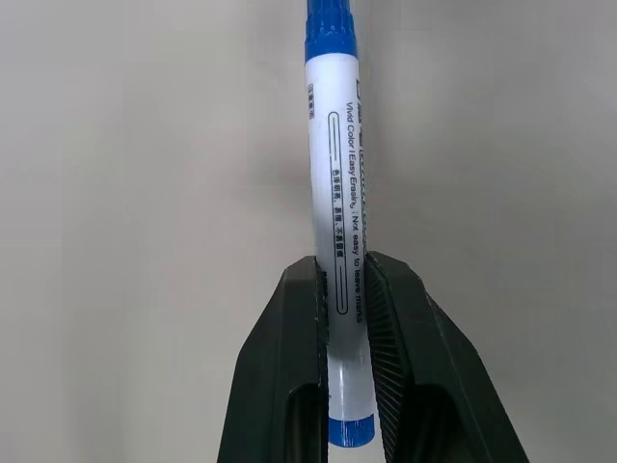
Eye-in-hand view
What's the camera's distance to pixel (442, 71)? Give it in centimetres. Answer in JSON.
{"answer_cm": 11.9}
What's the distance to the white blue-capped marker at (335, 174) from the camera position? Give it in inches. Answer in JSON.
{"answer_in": 3.4}
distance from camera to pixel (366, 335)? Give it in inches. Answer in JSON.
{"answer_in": 3.6}
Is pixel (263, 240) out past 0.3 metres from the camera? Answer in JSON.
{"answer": false}
